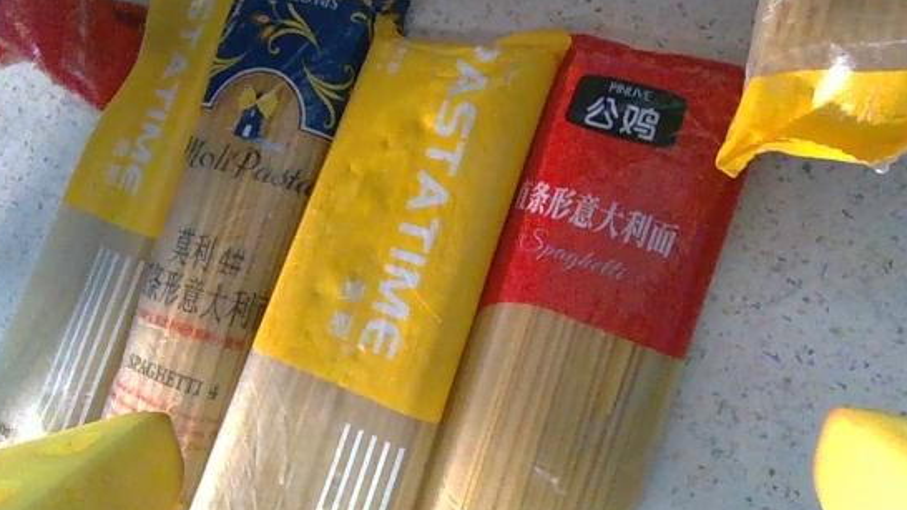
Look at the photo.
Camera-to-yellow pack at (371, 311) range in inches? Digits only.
9.7
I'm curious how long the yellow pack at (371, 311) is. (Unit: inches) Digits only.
5.5
